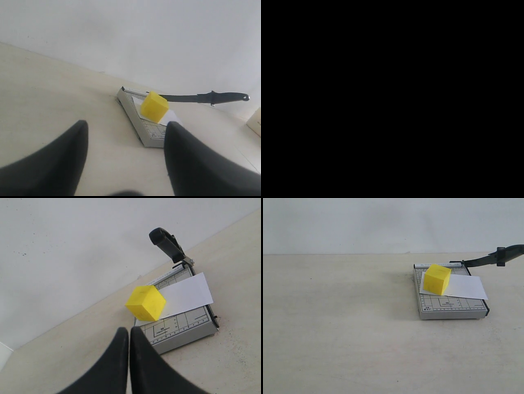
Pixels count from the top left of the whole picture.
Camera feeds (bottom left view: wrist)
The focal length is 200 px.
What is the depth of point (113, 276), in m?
0.75
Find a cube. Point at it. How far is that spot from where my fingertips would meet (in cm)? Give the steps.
Where the fingertips would meet: at (128, 340), depth ≈ 12.0 cm
Cube: at (146, 303), depth ≈ 44.1 cm
Forward = object depth - fingertip depth = 44.1 - 12.0 = 32.1 cm
Right of the fingertips ≈ 3.7 cm
Down from the fingertips ≈ 0.3 cm
Total distance = sqrt(forward^2 + right^2 + down^2) = sqrt(32.1^2 + 3.7^2 + 0.3^2) = 32.3 cm
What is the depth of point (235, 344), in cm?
35.2
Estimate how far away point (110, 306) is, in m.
0.74
